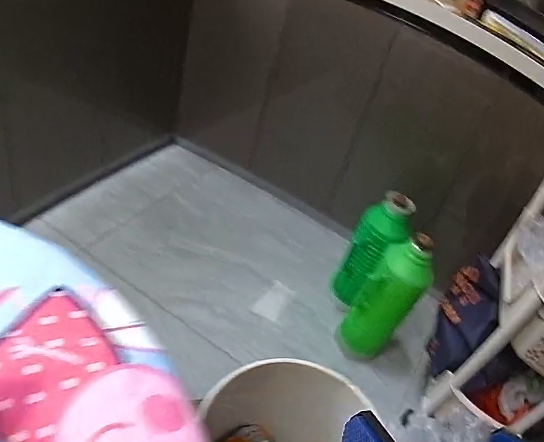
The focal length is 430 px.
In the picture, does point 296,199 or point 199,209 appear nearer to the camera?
point 199,209

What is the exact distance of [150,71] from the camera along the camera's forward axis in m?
1.261

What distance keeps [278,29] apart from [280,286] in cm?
74.4

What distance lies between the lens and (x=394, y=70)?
42.96 inches

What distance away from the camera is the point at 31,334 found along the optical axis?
0.252 metres

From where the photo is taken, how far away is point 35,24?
80.3 centimetres

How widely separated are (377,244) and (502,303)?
1.115ft

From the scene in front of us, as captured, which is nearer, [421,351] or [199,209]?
[421,351]

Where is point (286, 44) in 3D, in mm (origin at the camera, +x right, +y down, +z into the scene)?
(64, -522, 1207)

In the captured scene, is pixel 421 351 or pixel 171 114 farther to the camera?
pixel 171 114

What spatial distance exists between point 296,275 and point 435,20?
802mm

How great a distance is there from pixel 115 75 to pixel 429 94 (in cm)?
85.4

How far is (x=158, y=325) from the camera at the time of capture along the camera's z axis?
3.145ft

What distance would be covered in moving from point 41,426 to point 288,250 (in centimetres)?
110.6

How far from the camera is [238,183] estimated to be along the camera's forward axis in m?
1.502

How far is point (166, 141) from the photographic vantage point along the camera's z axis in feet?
5.050

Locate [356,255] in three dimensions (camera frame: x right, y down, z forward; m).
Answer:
(0.213, 0.080, 1.068)

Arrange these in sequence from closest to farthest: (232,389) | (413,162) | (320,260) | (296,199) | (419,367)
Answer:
(232,389)
(419,367)
(413,162)
(320,260)
(296,199)

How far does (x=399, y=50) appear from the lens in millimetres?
1058

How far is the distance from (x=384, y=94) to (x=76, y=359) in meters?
1.087

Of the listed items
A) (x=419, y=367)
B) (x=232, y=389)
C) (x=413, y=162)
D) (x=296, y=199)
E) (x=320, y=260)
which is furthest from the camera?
(x=296, y=199)

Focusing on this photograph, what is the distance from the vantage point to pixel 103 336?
270mm

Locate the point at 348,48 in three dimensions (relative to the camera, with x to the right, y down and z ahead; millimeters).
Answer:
(230, -478, 1124)
